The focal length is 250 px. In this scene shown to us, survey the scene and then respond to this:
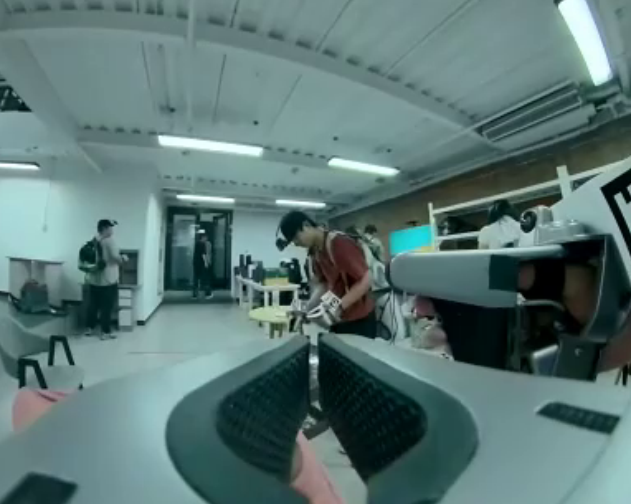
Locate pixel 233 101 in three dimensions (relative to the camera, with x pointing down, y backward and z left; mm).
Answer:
(-1705, -2463, 955)

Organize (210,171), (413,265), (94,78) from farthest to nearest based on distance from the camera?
(210,171), (94,78), (413,265)

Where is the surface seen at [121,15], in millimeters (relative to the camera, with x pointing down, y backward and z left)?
(-1691, -1062, 1484)

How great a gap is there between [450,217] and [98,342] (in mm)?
5544

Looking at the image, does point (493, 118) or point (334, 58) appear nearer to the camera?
point (334, 58)

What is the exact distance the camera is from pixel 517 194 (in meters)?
2.607

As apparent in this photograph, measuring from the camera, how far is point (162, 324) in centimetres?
415.9

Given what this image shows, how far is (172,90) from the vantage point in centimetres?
212.5

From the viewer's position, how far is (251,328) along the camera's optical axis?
437.3 centimetres

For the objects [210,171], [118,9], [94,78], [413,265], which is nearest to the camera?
[413,265]

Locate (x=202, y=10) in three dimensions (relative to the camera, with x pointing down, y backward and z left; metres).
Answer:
(-1.771, -1.249, 0.870)

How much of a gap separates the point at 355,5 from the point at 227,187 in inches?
170.40

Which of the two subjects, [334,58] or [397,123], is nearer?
[334,58]

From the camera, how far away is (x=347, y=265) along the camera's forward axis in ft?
5.131

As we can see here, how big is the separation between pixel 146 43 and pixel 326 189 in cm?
407.1

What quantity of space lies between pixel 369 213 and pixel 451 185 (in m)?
1.799

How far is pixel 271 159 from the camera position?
148.66 inches

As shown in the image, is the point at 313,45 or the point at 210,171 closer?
the point at 313,45

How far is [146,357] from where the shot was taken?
2.753 m

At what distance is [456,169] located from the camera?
406.8cm

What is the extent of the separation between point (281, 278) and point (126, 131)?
3373mm

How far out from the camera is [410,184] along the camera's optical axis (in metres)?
4.754

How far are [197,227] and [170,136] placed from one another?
114.01 inches
